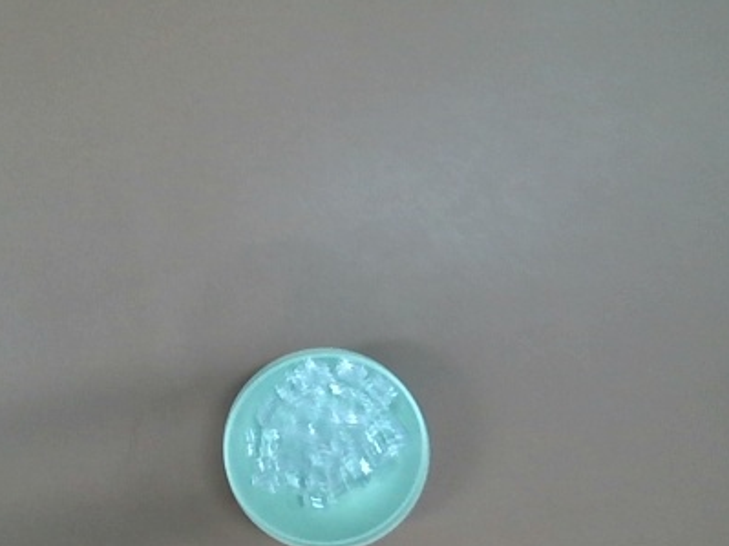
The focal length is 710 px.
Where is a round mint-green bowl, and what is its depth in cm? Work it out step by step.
Position in the image: (373, 508)
Edges: (223, 450), (428, 450)
Size in pixels = 428 − 223 = 205 px
Physical size ≈ 13.4 cm
Depth = focal length × physical size ÷ size in pixels = 710 × 13.4 ÷ 205 = 46.4 cm
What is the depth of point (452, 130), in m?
0.484
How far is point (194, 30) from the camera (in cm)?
48.1
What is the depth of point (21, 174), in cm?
49.8
